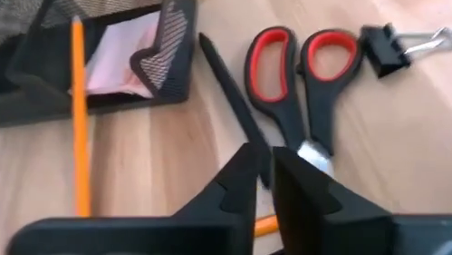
gripper moves left: farther from the black binder clip at (390, 57)?
A: No B: Yes

B

In the frame, is the red-handled scissors at (280, 107) right or left of the jaws?
A: left B: right

B

If the orange pencil at (79, 81) were picked up and set down at the black binder clip at (390, 57), which way would it have moved across the image: left or right?
A: left B: right

B

For moving the black binder clip at (390, 57) to the red-handled scissors at (280, 107), state the direction in the image: up or down.
A: down B: up

A

